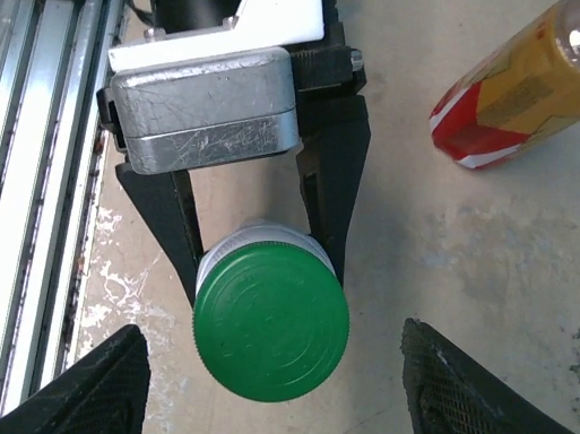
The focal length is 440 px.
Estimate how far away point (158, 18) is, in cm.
18.0
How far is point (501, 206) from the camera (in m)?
0.36
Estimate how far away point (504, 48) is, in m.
0.29
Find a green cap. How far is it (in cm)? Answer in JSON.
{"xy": [271, 307], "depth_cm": 10.8}
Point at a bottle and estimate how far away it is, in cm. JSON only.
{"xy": [563, 68], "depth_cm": 24.4}
